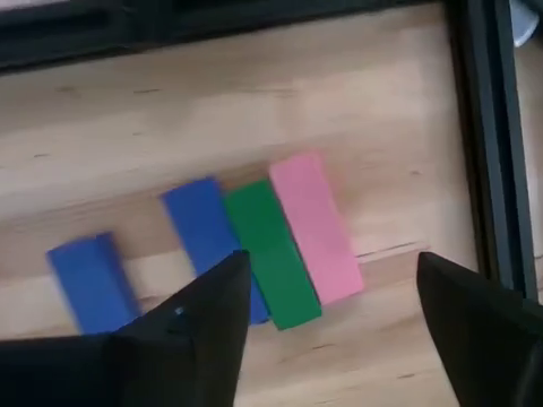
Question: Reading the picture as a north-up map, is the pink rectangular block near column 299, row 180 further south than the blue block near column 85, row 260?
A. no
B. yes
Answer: A.

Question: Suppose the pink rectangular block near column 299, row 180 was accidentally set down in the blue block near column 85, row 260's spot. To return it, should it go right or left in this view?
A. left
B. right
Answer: B.

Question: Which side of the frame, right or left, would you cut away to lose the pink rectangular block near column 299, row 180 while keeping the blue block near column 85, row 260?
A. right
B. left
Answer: A.

